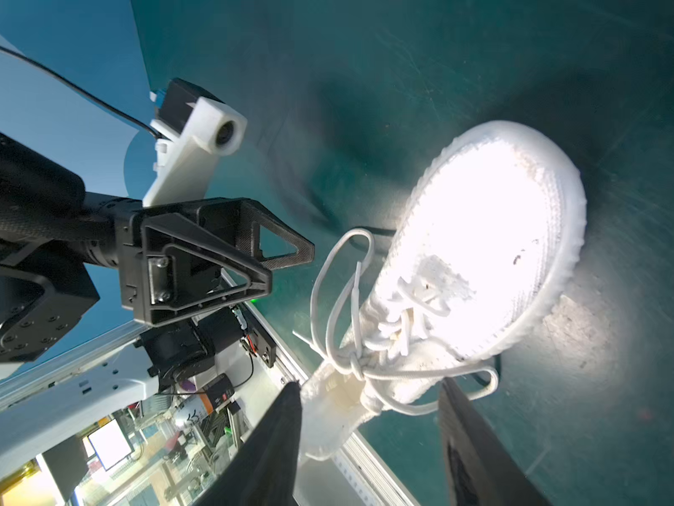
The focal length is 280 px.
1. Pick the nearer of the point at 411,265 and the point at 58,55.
point at 411,265
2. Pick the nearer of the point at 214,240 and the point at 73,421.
point at 214,240
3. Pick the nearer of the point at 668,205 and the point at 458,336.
point at 668,205
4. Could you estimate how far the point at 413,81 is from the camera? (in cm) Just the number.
15.0
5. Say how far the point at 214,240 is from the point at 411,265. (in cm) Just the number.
11.6
